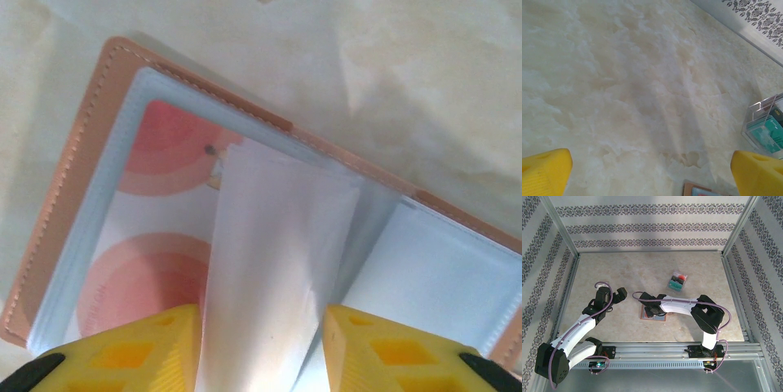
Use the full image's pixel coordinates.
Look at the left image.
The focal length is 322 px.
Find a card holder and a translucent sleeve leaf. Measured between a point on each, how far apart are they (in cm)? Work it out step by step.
Card holder: at (440, 269), depth ≈ 9.9 cm
Translucent sleeve leaf: at (278, 262), depth ≈ 9.0 cm
Difference across the image ≈ 5.2 cm
Depth difference = 9.9 − 9.0 = 0.9 cm
Distance = √(difference across the image² + depth difference²) = √(5.2² + 0.9²) = 5.3 cm
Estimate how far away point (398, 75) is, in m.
0.097
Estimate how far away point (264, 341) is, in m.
0.093
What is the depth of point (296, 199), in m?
0.087
